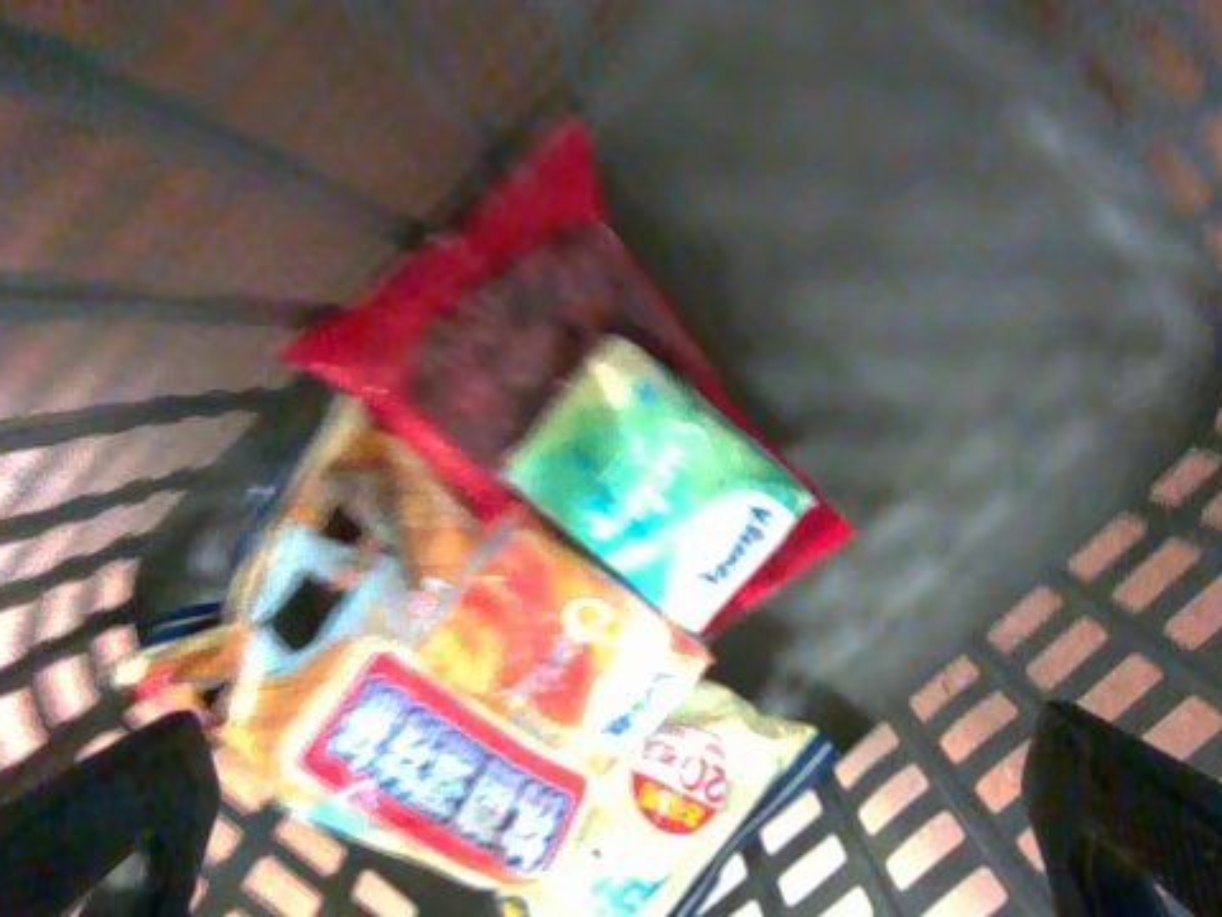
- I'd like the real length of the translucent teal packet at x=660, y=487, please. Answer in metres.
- 0.073 m
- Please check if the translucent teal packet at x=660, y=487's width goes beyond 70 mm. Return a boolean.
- false
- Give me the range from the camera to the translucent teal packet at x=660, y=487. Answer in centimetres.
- 22.9 cm
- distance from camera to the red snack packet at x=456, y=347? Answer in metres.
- 0.242 m
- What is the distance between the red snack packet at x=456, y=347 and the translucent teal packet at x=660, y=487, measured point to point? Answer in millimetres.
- 73 mm
